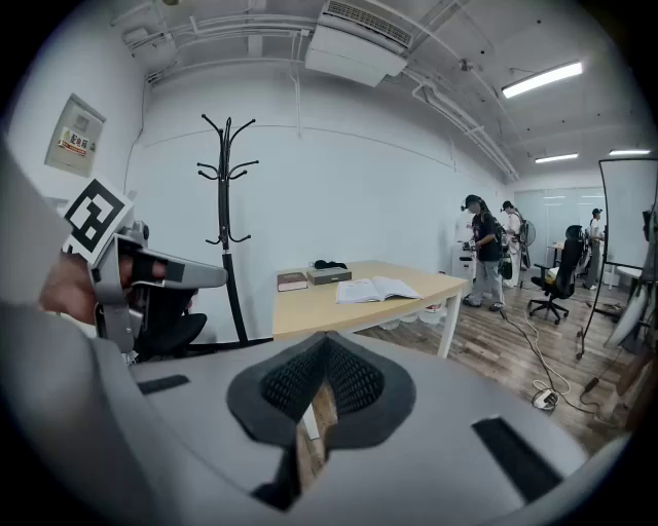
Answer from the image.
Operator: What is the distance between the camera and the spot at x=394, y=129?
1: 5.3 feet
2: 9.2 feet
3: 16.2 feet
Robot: 1
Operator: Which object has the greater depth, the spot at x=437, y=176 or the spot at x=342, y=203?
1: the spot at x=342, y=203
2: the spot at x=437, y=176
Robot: 2
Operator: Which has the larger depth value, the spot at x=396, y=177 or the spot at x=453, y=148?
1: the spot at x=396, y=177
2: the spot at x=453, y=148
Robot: 2
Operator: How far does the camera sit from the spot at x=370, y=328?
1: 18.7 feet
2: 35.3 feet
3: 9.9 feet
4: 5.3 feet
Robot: 4
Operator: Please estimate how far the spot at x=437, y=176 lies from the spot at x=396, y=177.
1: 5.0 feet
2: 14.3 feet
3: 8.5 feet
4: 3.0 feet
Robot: 4
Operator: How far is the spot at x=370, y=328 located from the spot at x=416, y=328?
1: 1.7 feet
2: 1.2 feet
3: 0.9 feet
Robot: 1
